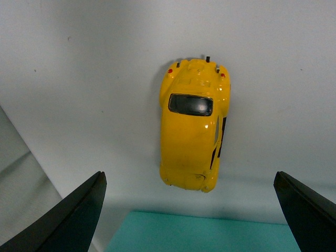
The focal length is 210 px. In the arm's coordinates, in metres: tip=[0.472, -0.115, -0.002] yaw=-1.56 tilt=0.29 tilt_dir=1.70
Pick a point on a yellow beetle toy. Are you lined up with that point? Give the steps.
Yellow beetle toy: at (191, 132)
Going straight down, the gripper lands at: (196, 142)
Error right in the picture ≈ -0.004 m
Error up in the picture ≈ 0.006 m
Picture right, in the arm's axes = (cos(yaw), sin(yaw)) = (cos(-1.56), sin(-1.56)) = (0.011, -1.000)
Picture up, in the arm's axes = (-sin(yaw), cos(yaw)) = (1.000, 0.011)
Move = error right · picture right + error up · picture up = -0.004 · (0.011, -1.000) + 0.006 · (1.000, 0.011) = (0.006, 0.004) m
Goal = tip + move = (0.472, -0.115) + (0.006, 0.004) = (0.478, -0.111) m
Length of the move = √(0.006² + 0.004²) = 0.007 m
Lined up (within 0.02 m)? 0.007 < 0.02, so yes
